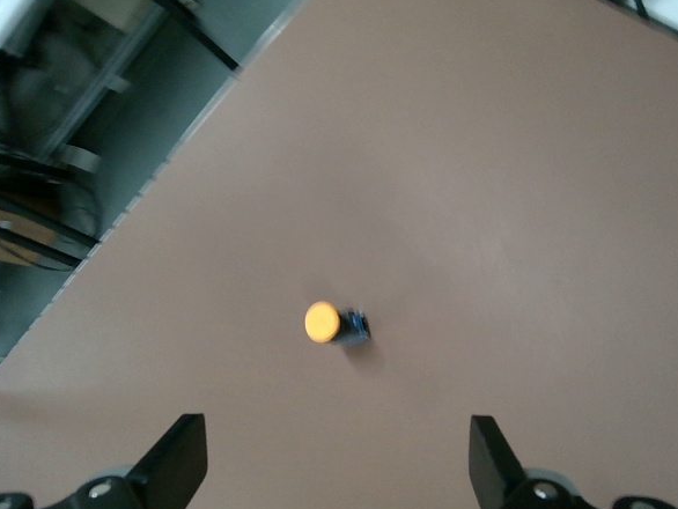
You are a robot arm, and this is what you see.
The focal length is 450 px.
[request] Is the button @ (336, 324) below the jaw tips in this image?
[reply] No.
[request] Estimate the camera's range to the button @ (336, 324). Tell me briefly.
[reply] Somewhere near 44.6 centimeters.
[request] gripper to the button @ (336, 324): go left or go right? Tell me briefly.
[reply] Left for the button @ (336, 324).
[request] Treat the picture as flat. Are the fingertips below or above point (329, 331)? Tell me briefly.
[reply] In the picture, the fingertips are below point (329, 331).
